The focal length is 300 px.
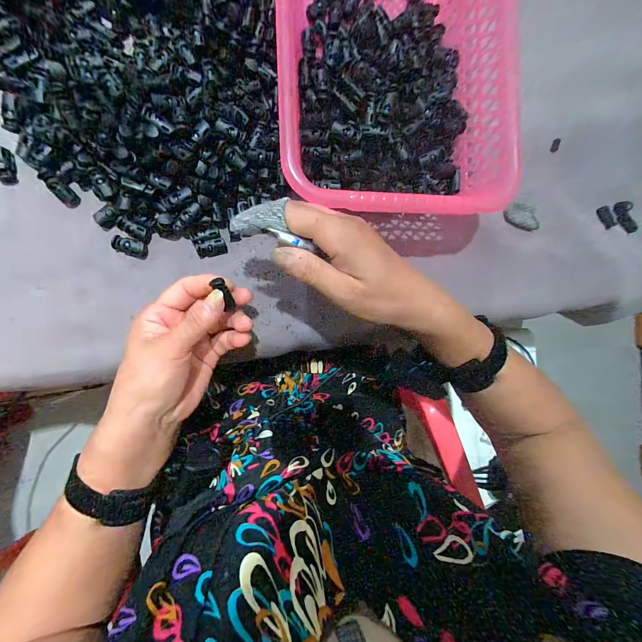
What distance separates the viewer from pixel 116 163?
258mm

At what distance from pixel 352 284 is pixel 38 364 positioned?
287mm

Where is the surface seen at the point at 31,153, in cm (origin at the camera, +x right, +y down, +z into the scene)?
(-24.4, -14.1, 25.6)

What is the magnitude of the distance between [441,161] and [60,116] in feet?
1.121

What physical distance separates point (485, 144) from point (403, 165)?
0.285 ft

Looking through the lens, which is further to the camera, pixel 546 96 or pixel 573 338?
pixel 573 338

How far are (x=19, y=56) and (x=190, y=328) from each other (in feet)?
0.881

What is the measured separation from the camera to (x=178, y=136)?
10.22 inches

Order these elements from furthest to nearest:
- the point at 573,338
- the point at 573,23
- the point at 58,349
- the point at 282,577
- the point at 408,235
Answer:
the point at 573,338 > the point at 573,23 > the point at 408,235 > the point at 58,349 > the point at 282,577

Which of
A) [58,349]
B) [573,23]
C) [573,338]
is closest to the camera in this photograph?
[58,349]

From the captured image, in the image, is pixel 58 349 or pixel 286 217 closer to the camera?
pixel 286 217

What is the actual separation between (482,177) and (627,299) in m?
0.284

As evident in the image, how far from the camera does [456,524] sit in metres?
0.209

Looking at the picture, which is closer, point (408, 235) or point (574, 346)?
point (408, 235)

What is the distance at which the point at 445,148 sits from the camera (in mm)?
309

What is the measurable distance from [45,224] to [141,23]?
0.660 ft

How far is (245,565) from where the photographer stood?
19.1 centimetres

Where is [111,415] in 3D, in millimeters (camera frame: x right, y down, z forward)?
(-153, 69, 221)

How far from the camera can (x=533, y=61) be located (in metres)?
0.421

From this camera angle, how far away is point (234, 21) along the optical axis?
0.276 meters

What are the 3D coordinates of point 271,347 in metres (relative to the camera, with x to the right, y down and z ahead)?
(-0.051, 0.027, 0.313)

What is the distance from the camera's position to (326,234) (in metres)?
0.206

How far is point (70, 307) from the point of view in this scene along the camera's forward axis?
0.273 metres
